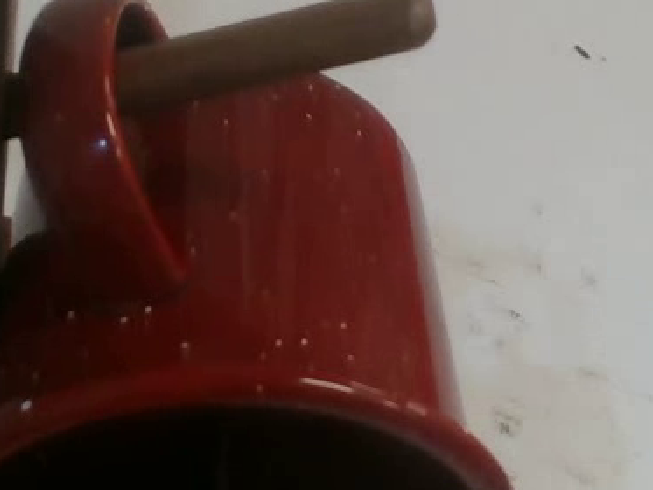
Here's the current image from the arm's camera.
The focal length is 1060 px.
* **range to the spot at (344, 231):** 18 cm
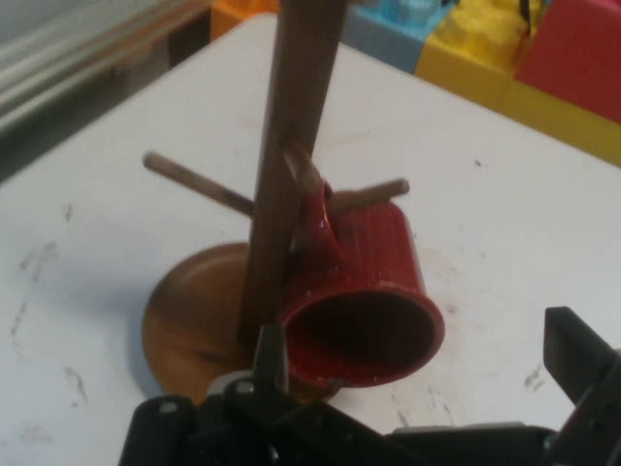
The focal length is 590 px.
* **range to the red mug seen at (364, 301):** 42 cm
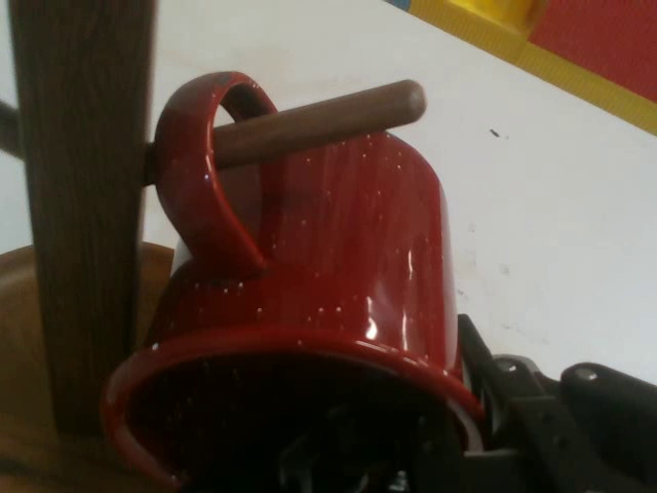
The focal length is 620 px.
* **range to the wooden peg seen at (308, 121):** 14 cm
